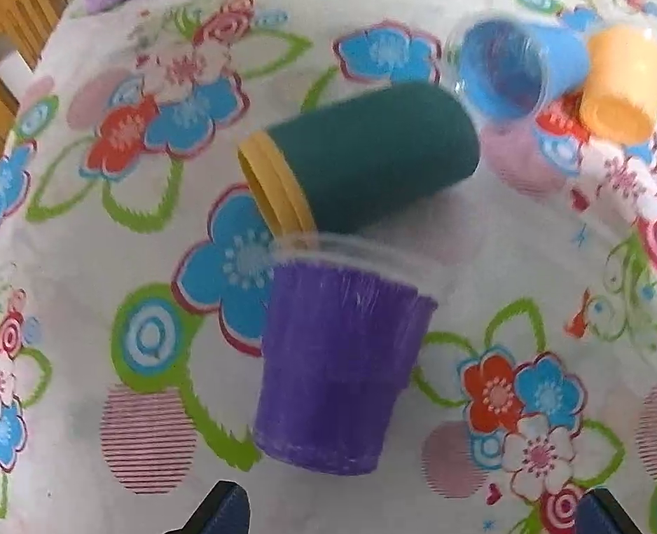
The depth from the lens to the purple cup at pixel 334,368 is 0.143 metres.
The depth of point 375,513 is 0.174 metres.
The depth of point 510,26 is 0.210 metres.
